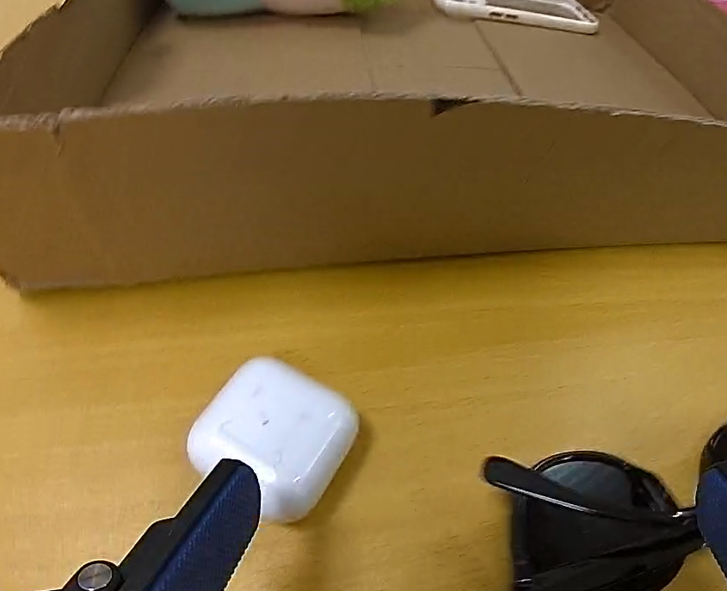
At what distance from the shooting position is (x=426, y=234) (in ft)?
0.63

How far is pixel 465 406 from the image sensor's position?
0.17 meters

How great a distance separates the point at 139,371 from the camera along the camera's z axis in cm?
17.4

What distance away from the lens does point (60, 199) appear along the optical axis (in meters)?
0.15

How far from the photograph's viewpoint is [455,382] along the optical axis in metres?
0.17

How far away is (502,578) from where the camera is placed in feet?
0.43

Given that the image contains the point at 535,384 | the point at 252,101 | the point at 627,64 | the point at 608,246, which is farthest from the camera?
the point at 627,64

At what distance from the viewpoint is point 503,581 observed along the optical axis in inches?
5.17

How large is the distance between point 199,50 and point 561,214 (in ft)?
0.86

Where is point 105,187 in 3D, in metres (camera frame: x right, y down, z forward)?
(-0.081, -0.032, 0.147)

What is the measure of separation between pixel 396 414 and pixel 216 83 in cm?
22.5

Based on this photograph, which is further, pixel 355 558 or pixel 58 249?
pixel 58 249

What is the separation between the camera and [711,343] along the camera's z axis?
186 mm

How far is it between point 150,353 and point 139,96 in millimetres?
176

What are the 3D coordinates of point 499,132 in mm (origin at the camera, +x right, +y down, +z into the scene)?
(40, -50, 151)

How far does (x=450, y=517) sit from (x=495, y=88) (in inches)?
9.96

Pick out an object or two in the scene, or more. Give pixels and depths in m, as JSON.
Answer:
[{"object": "cream phone case", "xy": [512, 3], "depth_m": 0.395}, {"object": "white earbud case", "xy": [276, 434], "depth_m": 0.141}, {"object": "brown cardboard box", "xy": [399, 206], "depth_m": 0.176}]

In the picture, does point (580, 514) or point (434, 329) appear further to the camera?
point (434, 329)
